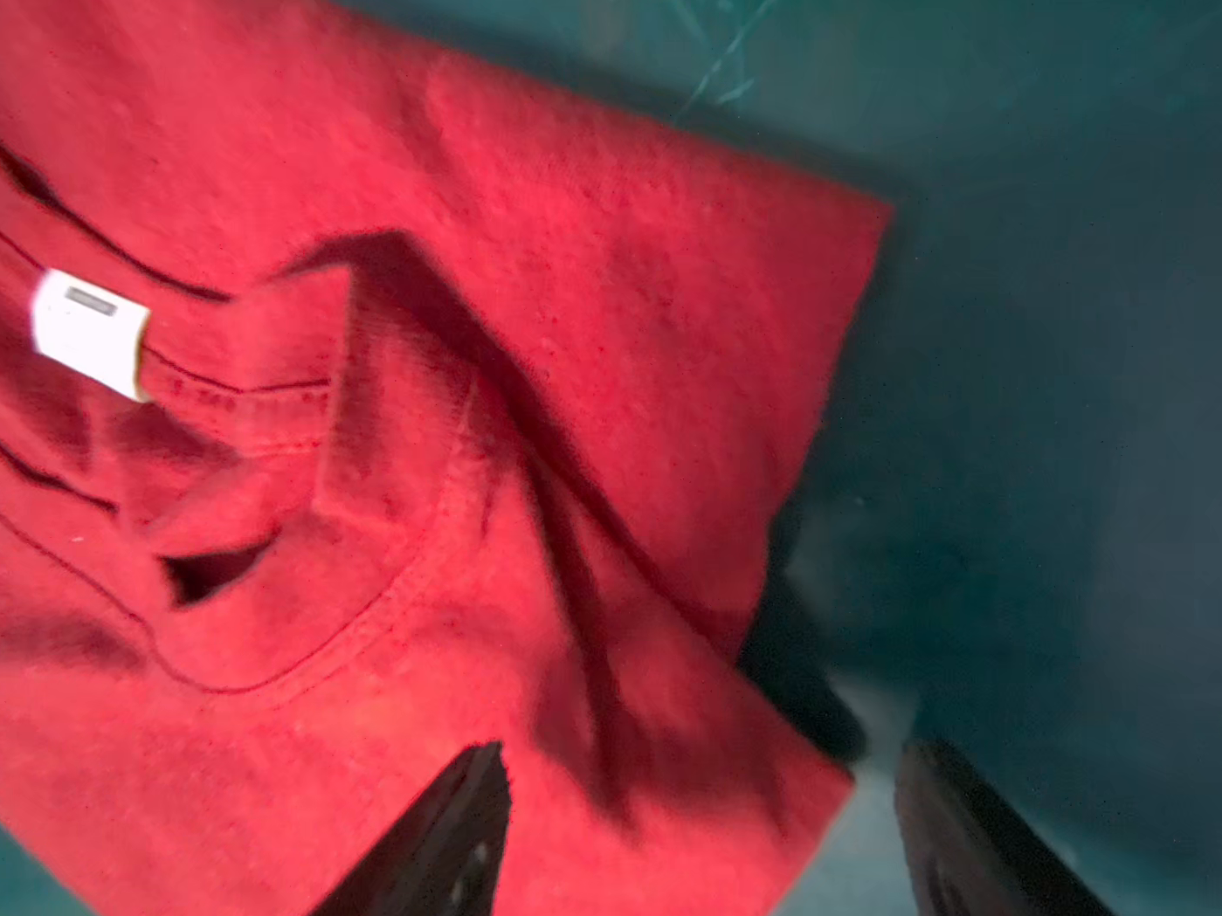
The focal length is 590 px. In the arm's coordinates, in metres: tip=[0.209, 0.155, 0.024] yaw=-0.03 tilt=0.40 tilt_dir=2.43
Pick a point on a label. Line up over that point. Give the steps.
Label: at (90, 334)
Where the gripper would land: (709, 755)
Gap right in the picture ~ -0.133 m
Gap up in the picture ~ 0.068 m
Picture right, in the arm's axes = (cos(yaw), sin(yaw)) = (cos(-0.03), sin(-0.03)) = (1.000, -0.030)
Picture up, in the arm's axes = (-sin(yaw), cos(yaw)) = (0.030, 1.000)
Move = gap right * picture right + gap up * picture up = -0.133 * (1.000, -0.030) + 0.068 * (0.030, 1.000) = (-0.131, 0.072) m
New position = tip + move = (0.209, 0.155) + (-0.131, 0.072) = (0.078, 0.227) m
Distance to move = sqrt((-0.131)**2 + 0.072**2) = 0.149 m
Lined up before the move (within 0.02 m)? 0.149 >= 0.02, so no
